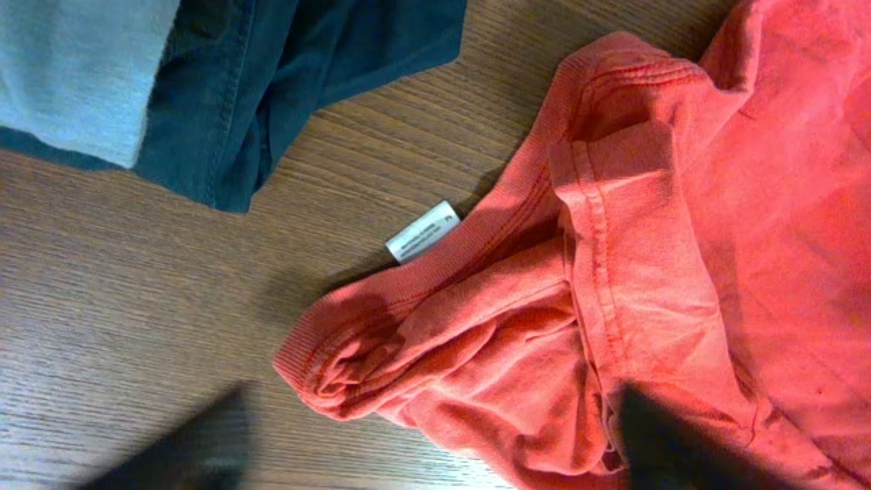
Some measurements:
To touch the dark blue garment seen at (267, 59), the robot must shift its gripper 5 cm left, 6 cm up and 8 cm forward.
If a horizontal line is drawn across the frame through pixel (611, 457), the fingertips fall above it.
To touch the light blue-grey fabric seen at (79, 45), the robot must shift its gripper 8 cm left, 7 cm up and 4 cm forward.
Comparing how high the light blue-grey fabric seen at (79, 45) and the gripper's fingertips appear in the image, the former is higher.
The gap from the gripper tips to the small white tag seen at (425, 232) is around 11 cm.
